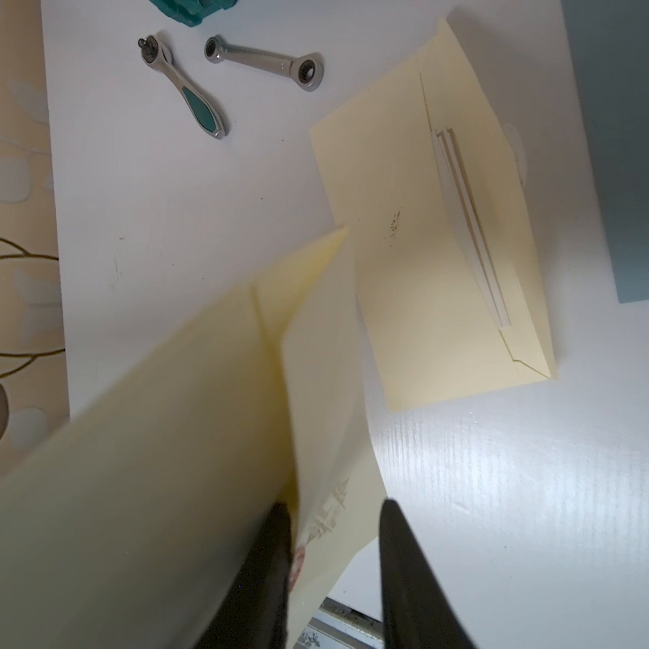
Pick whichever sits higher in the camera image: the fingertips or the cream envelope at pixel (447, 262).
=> the cream envelope at pixel (447, 262)
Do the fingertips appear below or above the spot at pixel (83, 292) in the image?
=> below
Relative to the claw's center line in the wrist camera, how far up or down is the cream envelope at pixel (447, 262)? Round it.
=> up by 1 cm
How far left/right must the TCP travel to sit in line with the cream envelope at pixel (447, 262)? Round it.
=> right by 8 cm
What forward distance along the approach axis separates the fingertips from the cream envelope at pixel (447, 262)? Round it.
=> 17 cm
